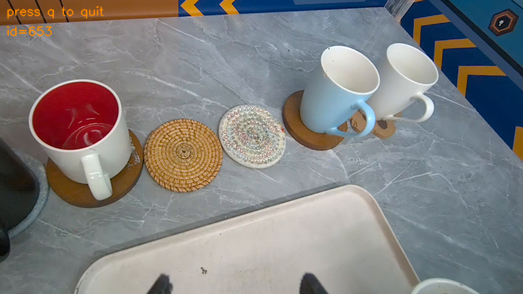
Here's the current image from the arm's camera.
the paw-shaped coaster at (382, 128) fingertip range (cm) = 45.0
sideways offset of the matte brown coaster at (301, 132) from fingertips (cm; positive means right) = 10.6
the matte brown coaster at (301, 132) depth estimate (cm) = 41.6
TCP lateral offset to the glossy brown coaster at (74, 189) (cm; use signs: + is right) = -18.7
